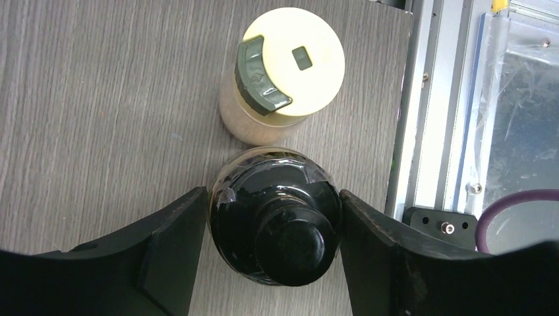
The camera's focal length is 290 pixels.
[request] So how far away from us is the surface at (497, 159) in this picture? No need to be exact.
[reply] 0.26m
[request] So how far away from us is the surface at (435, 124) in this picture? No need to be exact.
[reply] 0.25m
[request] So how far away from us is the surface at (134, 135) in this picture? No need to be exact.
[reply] 0.21m
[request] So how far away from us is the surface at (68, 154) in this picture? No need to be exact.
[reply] 0.20m
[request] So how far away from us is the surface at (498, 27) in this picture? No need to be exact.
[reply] 0.26m
